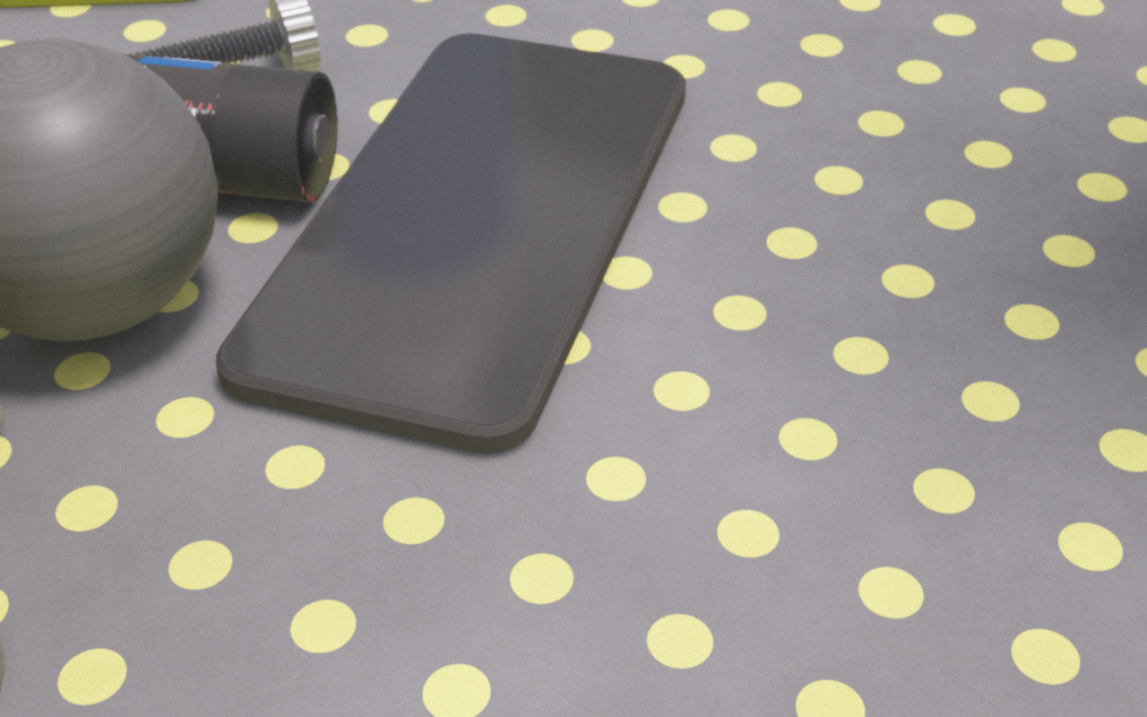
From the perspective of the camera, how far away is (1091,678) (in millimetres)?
269

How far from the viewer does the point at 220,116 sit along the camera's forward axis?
1.174 ft

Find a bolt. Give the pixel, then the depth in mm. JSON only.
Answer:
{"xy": [257, 41], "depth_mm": 411}

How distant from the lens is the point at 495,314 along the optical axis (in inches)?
13.11

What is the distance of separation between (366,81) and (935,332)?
0.596ft

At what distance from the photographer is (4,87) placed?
29.9cm

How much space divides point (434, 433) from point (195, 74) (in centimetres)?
12.0

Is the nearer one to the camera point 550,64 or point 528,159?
point 528,159

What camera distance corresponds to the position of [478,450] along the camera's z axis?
0.310 metres

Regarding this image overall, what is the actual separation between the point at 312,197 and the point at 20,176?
9.1cm

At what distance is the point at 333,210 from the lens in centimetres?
36.3

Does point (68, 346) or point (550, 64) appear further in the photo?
point (550, 64)

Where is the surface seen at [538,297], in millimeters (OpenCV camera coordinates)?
(-8, -14, 337)

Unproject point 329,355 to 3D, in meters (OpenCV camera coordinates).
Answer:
(-0.054, -0.001, 0.323)

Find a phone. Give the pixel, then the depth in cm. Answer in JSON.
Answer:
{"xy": [461, 246], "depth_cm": 35.2}

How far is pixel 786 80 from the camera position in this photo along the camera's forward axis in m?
0.420

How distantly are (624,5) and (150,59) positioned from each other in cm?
15.2

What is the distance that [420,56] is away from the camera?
431 mm

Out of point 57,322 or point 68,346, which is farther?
point 68,346
